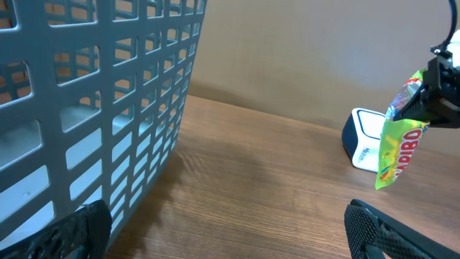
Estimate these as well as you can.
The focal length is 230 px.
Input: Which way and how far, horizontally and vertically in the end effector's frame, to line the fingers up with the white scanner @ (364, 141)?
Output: You'd move 0.259 metres right and 0.146 metres down.
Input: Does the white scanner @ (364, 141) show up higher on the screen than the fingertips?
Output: Yes.
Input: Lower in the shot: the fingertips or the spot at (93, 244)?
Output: The spot at (93, 244) is lower in the shot.
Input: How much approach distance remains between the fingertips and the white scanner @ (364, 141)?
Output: About 0.326 metres.
